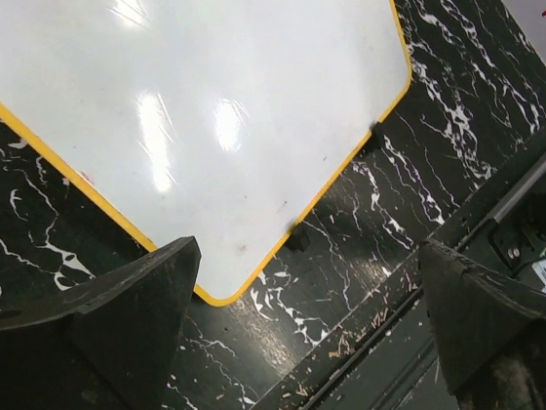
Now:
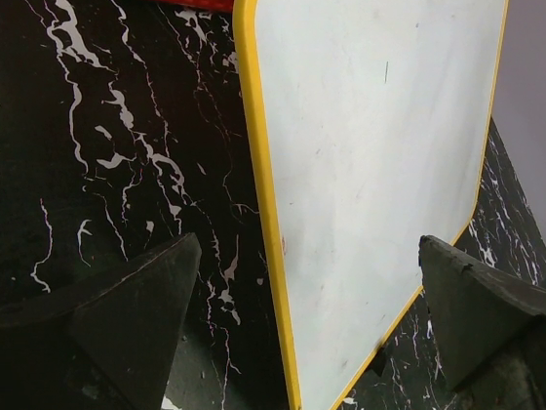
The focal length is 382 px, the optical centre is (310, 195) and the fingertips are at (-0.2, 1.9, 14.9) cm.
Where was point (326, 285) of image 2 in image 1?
[167, 194]
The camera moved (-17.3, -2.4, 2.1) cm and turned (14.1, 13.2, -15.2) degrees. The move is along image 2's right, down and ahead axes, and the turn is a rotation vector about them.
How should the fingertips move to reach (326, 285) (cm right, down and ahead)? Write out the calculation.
Match in image 1: (167, 194)
Lens distortion: small
Corrected for the turn = (167, 194) rotated by (-14.1, -13.2, 15.2) degrees = (45, 238)
Shift in x = 45 − 326 = -281 px
Pixels from centre = 45 − 310 = -265 px
Depth = (focal length × move right − pixels from centre × move ahead) / shift = (382 × (-17.3) − (-265) × 2.1) / (-281) = (-6608.6 − (-556.5)) / (-281) = -6052.1 / (-281) = 21.5 cm
Right of the camera = (x − centre x) × depth / focal length = (326 − 310) × 21.5 / 382 = 0.9 cm
Down from the camera = (y − centre y) × depth / focal length = (285 − 195) × 21.5 / 382 = 5.1 cm
Offset = (right, down, depth) − fingertips = (0.9, 5.1, 21.5) − (-0.2, 1.9, 14.9) = (1.1, 3.2, 6.6) cm
Between the fingers? no
